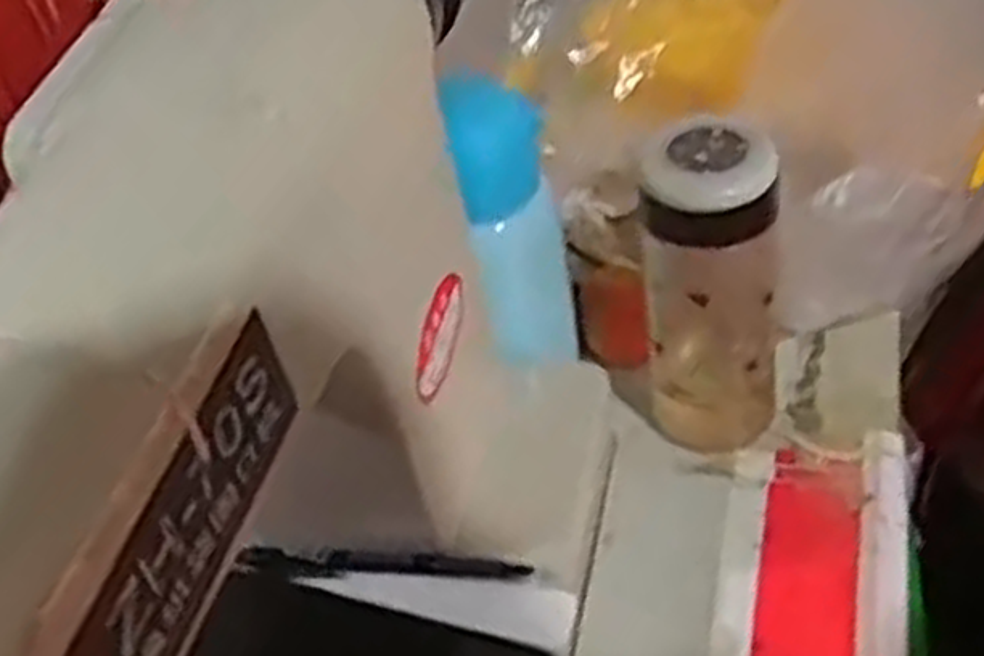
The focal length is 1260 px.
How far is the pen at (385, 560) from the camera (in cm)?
56.6
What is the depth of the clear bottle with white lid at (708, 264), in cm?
62.5
